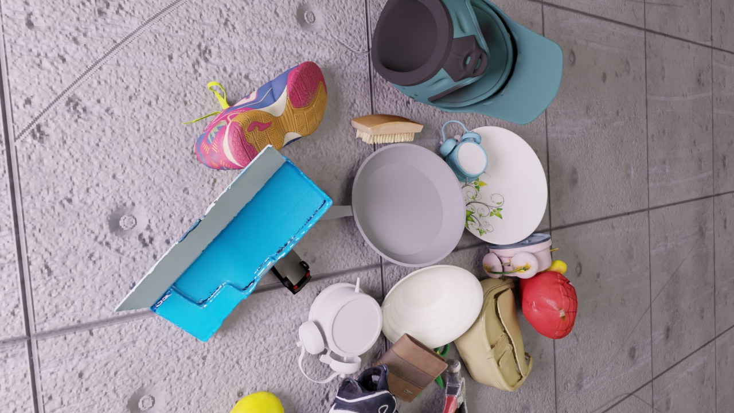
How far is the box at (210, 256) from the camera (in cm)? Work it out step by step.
Edges: (303, 172), (165, 319)
Real span: about 24.0 cm
Apparent span = sqrt((303 - 165)^2 + (319 - 172)^2) = 202 px
Focal length: about 530 px
Depth = focal length * real span / apparent span = 530 * 24.0 / 202 = 63.0 cm
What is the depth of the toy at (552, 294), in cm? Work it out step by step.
Edges: (554, 260), (554, 339)
Real span: about 15.4 cm
Apparent span = 339 - 260 = 79 px
Depth = focal length * real span / apparent span = 530 * 15.4 / 79 = 103.3 cm
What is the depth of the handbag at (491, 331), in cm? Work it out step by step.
Edges: (483, 280), (511, 391)
Real span: about 22.0 cm
Apparent span = sqrt((511 - 483)^2 + (391 - 280)^2) = 114 px
Depth = focal length * real span / apparent span = 530 * 22.0 / 114 = 102.3 cm
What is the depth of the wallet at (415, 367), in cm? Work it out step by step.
Edges: (389, 391), (433, 350)
Real span: about 10.0 cm
Apparent span = sqrt((433 - 389)^2 + (391 - 350)^2) = 60 px
Depth = focal length * real span / apparent span = 530 * 10.0 / 60 = 88.3 cm
